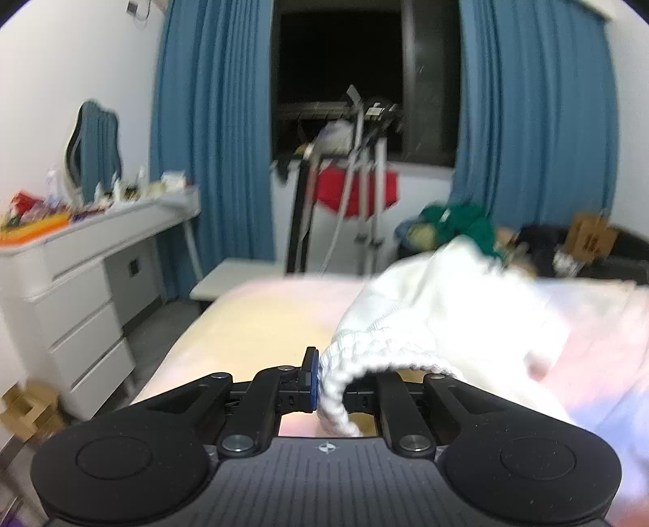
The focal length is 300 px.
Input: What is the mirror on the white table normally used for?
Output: Seeing your reflection
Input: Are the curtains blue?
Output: Yes, they are.
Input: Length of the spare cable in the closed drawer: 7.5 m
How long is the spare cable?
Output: 7.5 m
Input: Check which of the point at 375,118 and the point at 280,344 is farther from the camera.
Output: point at 375,118
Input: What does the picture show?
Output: A bedroom with a pastel bed holding a white cloth, a white dressing table with a mirror, blue curtains by a dark window, and a black gripper in the foreground.
